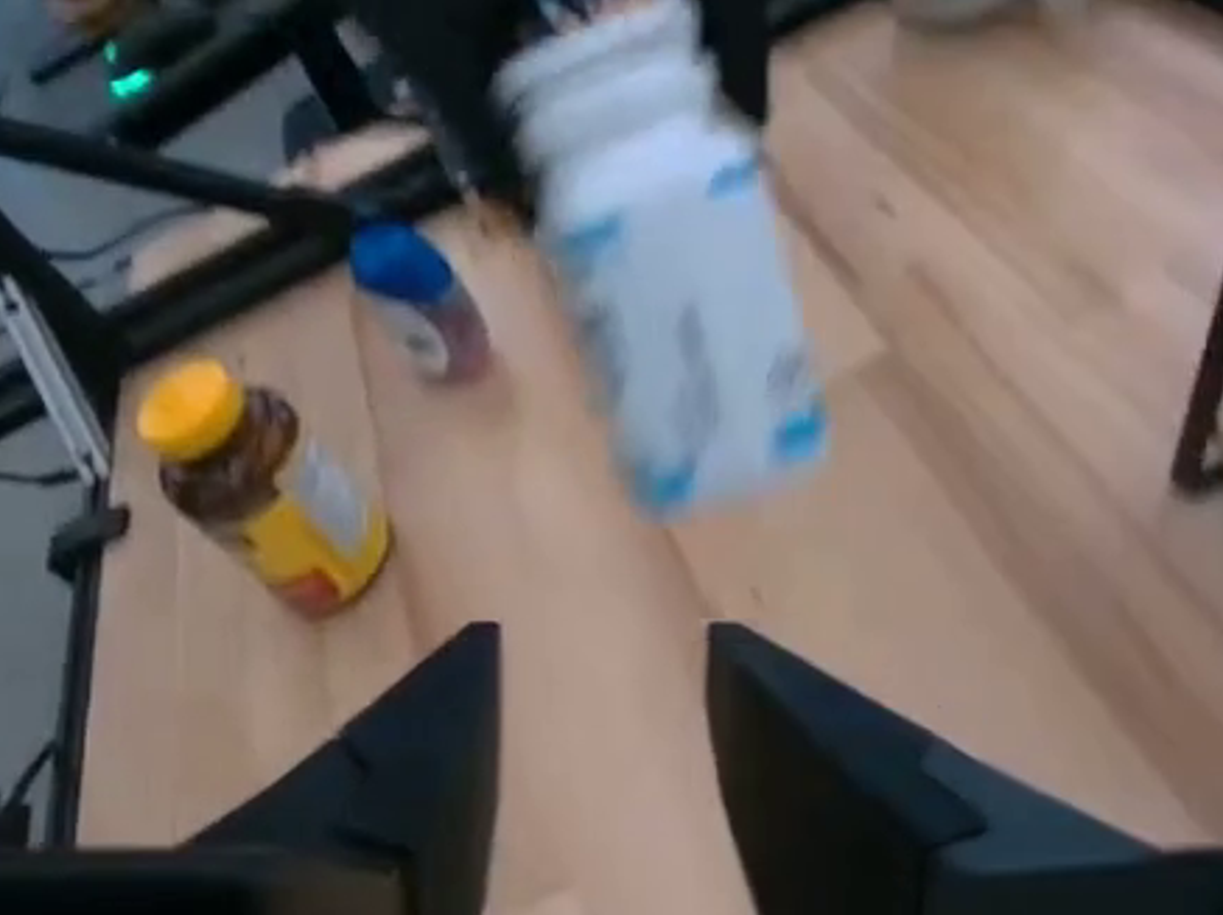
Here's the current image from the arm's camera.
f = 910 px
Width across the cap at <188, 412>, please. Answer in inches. 1.8 in
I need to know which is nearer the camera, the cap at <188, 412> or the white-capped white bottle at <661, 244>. the white-capped white bottle
